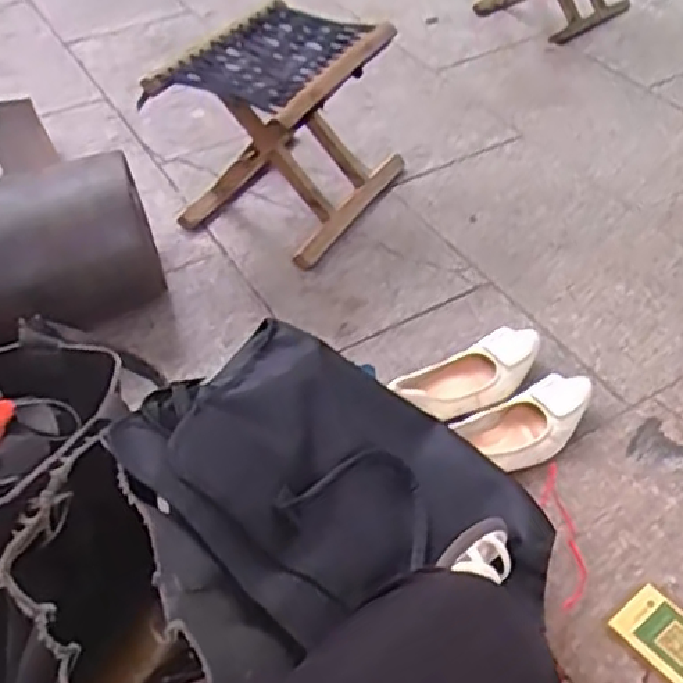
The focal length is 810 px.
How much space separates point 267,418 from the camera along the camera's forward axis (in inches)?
28.12

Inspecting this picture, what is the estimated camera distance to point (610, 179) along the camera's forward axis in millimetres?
1169

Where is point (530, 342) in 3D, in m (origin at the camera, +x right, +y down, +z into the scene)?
(0.226, 0.001, 0.942)

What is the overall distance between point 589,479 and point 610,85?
2.385 feet

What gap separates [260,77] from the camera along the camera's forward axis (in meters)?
1.03

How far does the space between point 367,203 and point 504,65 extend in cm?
40.4

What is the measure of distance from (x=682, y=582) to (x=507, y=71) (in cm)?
90.8

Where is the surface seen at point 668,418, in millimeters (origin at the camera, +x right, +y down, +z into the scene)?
(376, 88, 895)

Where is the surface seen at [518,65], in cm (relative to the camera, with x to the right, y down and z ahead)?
(30.0, -46.4, 135.1)

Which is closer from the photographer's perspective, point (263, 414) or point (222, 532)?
point (222, 532)

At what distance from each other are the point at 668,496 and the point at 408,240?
509 millimetres

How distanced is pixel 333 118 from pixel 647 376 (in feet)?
1.92

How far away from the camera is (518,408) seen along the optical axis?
90.2 centimetres

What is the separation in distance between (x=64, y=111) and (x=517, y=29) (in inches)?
32.54

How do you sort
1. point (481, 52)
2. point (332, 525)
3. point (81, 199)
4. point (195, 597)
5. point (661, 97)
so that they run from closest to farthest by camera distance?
point (195, 597)
point (332, 525)
point (81, 199)
point (661, 97)
point (481, 52)

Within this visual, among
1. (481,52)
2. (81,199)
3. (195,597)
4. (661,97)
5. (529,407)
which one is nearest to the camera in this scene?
(195,597)

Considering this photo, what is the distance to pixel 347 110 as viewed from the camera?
120.9 centimetres

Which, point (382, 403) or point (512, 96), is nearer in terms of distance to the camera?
point (382, 403)

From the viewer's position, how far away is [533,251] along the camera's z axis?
1.09m

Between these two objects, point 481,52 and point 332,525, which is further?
point 481,52

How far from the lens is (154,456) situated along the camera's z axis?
0.65 metres

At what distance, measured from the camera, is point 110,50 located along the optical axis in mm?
1569

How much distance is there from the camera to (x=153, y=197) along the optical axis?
1356 millimetres
